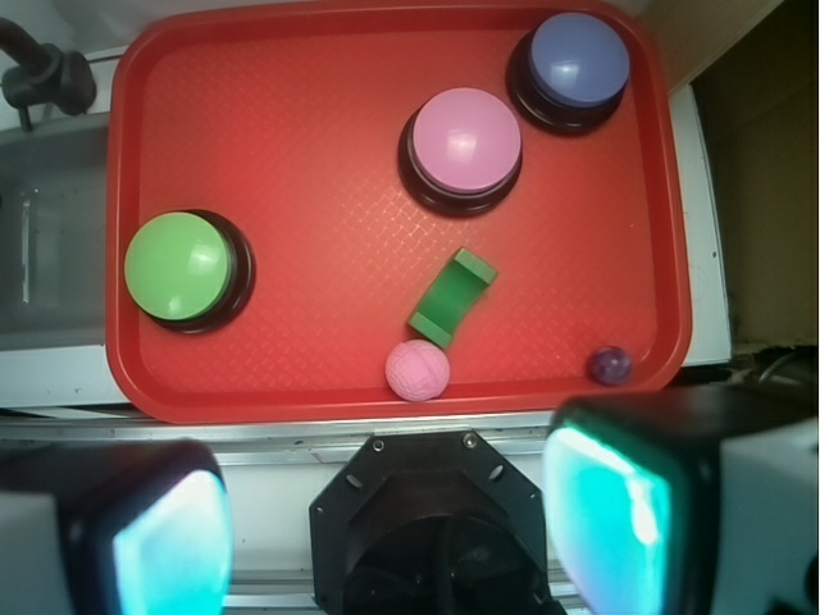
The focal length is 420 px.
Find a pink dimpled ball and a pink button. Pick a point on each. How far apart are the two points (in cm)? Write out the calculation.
Pink dimpled ball: pixel (418, 369), depth ≈ 27.1 cm
Pink button: pixel (464, 141), depth ≈ 27.6 cm
Offset in the image plane ≈ 15.2 cm
Depth offset = 27.6 − 27.1 = 0.5 cm
Distance = √(offset in the image plane² + depth offset²) = √(15.2² + 0.5²) = 15.2 cm
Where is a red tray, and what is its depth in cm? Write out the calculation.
Location: (309, 141)
Opposite edges: (108, 218), (680, 195)
Size in the image = √((680 − 108)² + (218 − 195)²) = 572 px
Actual size ≈ 40.4 cm
Distance = focal length × actual size ÷ size in the image = 420 × 40.4 ÷ 572 = 29.7 cm
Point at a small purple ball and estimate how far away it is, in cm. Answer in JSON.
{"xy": [610, 365], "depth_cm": 27.8}
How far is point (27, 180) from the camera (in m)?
0.308
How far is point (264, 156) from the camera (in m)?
0.303
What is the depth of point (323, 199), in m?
0.302
